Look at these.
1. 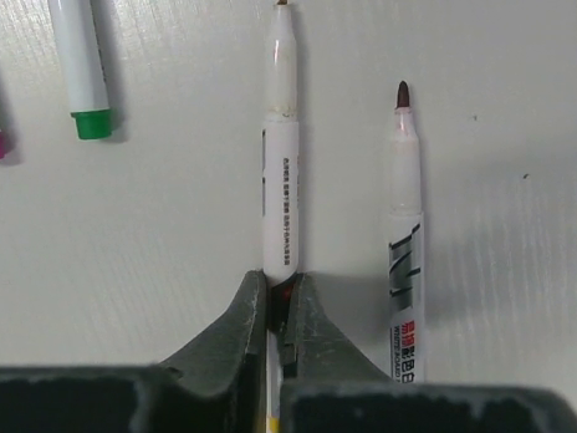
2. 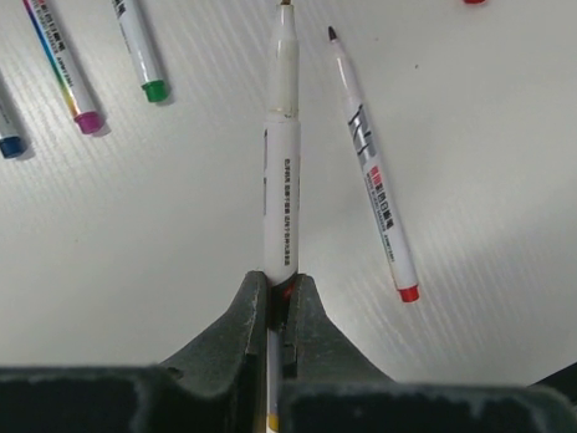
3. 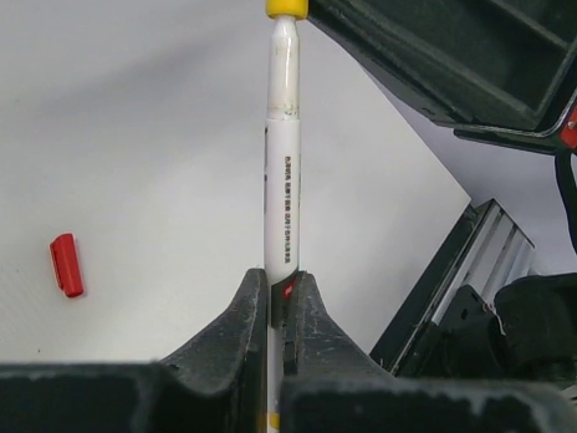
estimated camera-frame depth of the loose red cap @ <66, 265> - 12 inches
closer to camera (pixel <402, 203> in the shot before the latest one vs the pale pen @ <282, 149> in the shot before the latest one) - the pale pen @ <282, 149> in the shot before the latest one
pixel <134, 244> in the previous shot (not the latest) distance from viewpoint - 9 inches
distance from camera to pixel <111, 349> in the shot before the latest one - 9 inches
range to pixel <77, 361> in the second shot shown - 9 inches
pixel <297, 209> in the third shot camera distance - 5 inches
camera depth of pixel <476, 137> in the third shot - 7 inches
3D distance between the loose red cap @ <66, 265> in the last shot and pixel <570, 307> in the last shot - 14 inches
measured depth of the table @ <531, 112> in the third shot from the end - 5 inches
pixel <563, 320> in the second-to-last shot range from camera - 10 inches
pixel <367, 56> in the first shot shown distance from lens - 5 inches
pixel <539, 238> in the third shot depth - 27 inches
